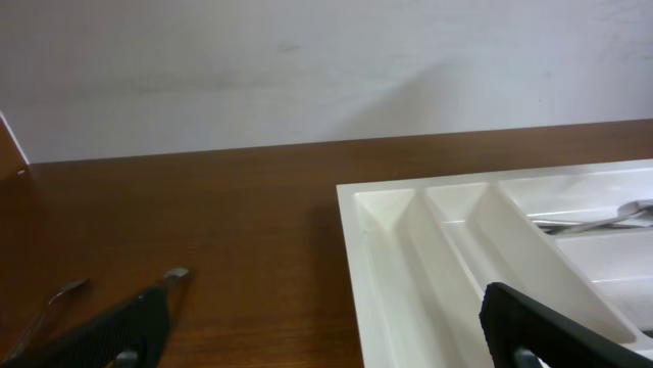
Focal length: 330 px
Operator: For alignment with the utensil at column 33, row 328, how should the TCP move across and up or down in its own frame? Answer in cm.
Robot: Left 26.3 centimeters and down 17.2 centimeters
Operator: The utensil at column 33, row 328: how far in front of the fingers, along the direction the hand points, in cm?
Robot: 13.5 centimeters
